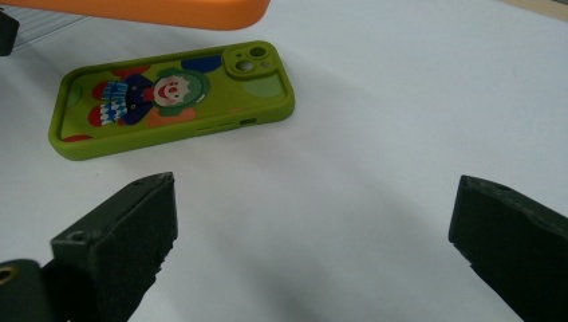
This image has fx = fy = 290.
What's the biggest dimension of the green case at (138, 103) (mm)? 148 mm.
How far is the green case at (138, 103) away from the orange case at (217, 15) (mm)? 116 mm.
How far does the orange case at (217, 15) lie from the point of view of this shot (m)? 0.098 m.
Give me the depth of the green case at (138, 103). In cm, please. 18.8 cm.
